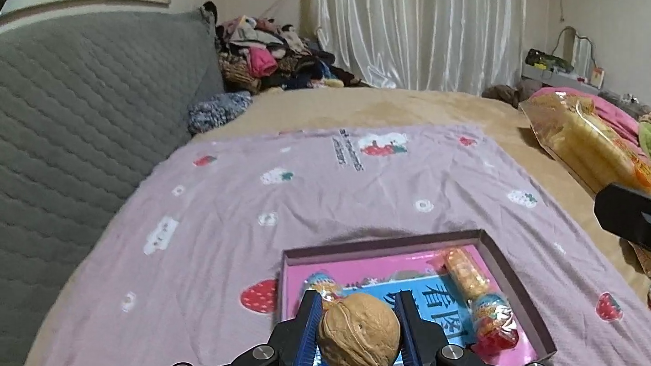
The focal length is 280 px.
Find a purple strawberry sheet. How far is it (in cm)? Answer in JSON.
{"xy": [273, 209], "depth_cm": 47.9}
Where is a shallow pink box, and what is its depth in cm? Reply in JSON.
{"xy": [416, 274], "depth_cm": 37.8}
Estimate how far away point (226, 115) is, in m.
0.974
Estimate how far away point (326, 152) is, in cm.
66.7
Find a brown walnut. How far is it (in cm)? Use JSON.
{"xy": [357, 334], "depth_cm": 9.2}
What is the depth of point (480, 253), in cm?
40.1
